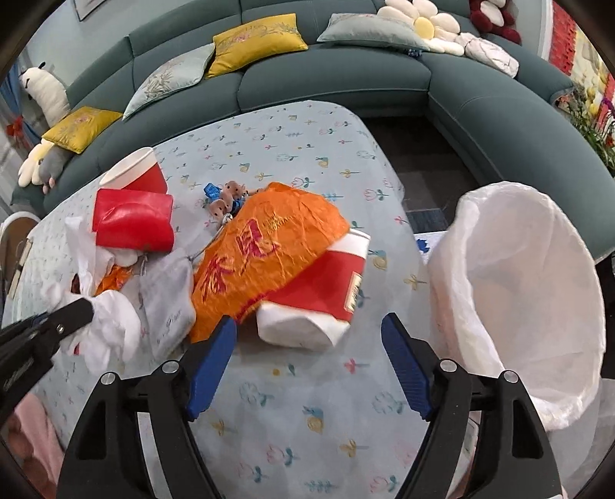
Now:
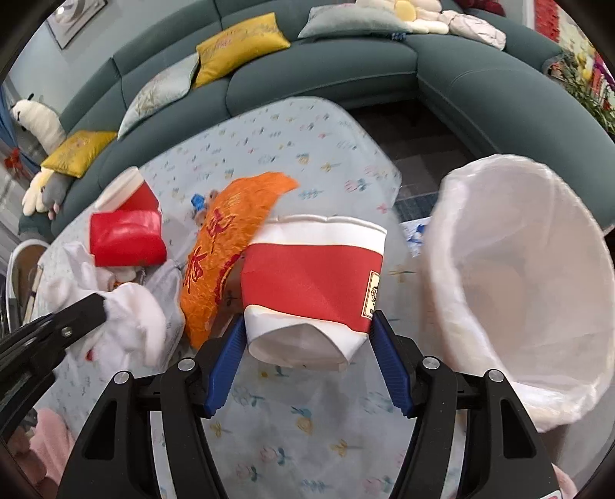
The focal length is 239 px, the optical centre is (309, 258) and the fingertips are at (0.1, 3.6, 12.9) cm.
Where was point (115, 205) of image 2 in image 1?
[124, 183]
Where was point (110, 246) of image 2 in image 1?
[115, 226]
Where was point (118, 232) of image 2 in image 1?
[125, 212]
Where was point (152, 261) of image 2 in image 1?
[158, 246]
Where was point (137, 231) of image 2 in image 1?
[146, 213]
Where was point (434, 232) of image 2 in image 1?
[451, 245]
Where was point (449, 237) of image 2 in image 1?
[464, 251]
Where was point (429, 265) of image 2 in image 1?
[447, 275]
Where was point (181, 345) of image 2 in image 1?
[184, 341]
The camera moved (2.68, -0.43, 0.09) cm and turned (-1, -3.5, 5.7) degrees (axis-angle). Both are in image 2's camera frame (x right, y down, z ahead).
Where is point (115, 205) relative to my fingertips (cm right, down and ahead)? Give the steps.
Same point in image 1: (124, 183)
Lens distortion: too large to triangulate
Depth ≈ 21.0 cm
Right of the camera ≈ -23.0 cm
Down from the camera ≈ -6.3 cm
Offset = (right, down, depth) - fingertips = (-23.0, -6.3, 21.0) - (0.1, 3.6, 12.9) = (-23.1, -9.9, 8.1) cm
Between the fingers? no
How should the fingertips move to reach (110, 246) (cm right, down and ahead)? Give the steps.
Same point in image 1: (115, 226)
Lens distortion: too large to triangulate
Depth ≈ 18.4 cm
Right of the camera ≈ -20.6 cm
Down from the camera ≈ -1.3 cm
Offset = (right, down, depth) - fingertips = (-20.6, -1.3, 18.4) - (0.1, 3.6, 12.9) = (-20.7, -4.9, 5.5) cm
Between the fingers? no
